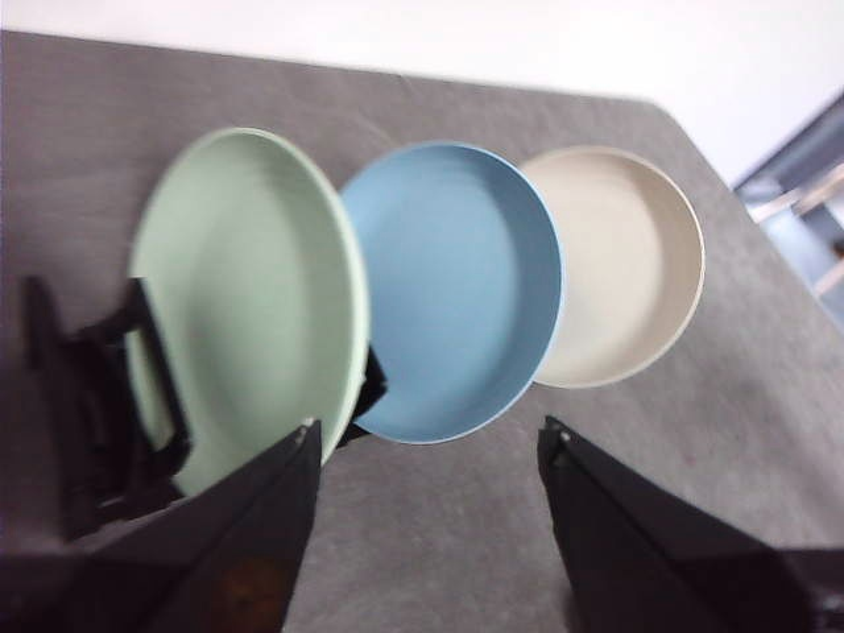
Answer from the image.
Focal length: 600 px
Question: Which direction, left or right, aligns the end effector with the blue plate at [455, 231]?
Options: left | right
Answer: right

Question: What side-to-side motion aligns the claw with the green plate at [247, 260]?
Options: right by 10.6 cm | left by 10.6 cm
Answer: left by 10.6 cm

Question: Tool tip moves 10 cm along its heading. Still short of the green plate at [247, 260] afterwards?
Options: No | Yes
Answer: Yes

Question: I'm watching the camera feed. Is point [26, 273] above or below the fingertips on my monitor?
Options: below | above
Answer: above

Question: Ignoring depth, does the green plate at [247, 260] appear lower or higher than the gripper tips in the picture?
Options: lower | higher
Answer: higher

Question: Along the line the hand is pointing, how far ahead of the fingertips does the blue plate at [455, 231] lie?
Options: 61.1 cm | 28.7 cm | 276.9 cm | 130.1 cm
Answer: 28.7 cm

